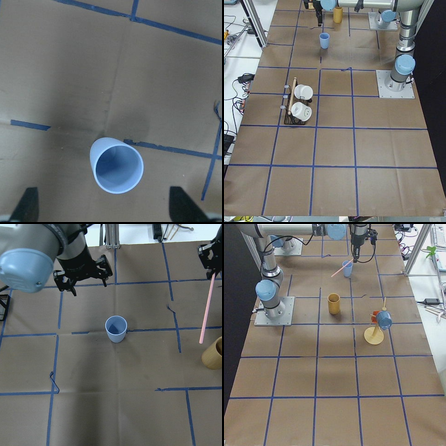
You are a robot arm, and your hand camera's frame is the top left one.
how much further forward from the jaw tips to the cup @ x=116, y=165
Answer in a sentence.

Along the tool axis, the cup @ x=116, y=165 sits beyond the tool tip by 24.5cm.

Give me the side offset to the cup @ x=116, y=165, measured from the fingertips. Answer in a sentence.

To line the gripper up with the cup @ x=116, y=165, it needs to move 4.1cm to the right.

